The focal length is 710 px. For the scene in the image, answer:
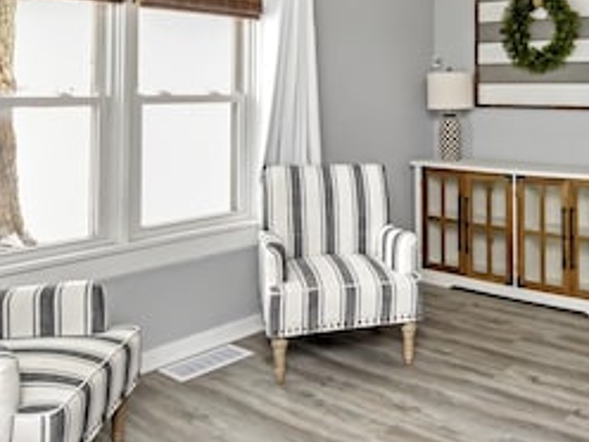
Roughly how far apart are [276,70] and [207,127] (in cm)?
47

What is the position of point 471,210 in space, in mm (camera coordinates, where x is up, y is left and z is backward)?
(68, -1166, -4544)

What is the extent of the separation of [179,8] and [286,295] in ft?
4.84

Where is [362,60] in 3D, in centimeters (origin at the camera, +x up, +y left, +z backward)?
(103, -44, -448)

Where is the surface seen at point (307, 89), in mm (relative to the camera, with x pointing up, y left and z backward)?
(752, -89, -4032)

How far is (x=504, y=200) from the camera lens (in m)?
4.39

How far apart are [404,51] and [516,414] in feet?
8.87

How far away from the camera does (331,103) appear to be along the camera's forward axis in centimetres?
435

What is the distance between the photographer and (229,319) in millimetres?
4018

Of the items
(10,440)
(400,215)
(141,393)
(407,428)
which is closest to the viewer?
(10,440)

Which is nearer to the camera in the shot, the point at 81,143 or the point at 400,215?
the point at 81,143

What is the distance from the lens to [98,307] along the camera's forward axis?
2.89 metres

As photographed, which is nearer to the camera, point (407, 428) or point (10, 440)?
point (10, 440)

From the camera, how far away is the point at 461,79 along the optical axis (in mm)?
4573

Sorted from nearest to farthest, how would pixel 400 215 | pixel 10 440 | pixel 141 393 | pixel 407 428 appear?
pixel 10 440
pixel 407 428
pixel 141 393
pixel 400 215

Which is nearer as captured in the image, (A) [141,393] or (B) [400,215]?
(A) [141,393]

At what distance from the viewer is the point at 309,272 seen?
358cm

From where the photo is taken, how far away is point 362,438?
2832 mm

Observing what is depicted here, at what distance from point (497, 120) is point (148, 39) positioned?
237 cm

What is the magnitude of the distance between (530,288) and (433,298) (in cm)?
64

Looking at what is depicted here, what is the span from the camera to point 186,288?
3.83 meters

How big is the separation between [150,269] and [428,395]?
1.46 m

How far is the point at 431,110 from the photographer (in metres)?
4.89
